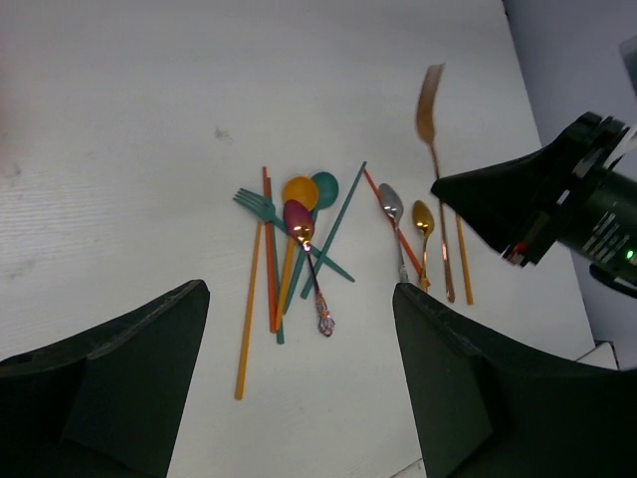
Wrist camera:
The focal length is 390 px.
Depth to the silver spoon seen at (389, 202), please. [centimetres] 51.8 cm.
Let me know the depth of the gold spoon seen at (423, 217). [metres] 0.542 m.
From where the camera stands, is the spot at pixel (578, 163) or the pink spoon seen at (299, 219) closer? The spot at pixel (578, 163).
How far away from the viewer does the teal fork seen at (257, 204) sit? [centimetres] 43.1 cm.
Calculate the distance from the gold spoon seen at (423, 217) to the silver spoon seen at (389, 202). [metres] 0.060 m.
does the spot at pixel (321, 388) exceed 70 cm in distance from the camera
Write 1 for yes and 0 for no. 0
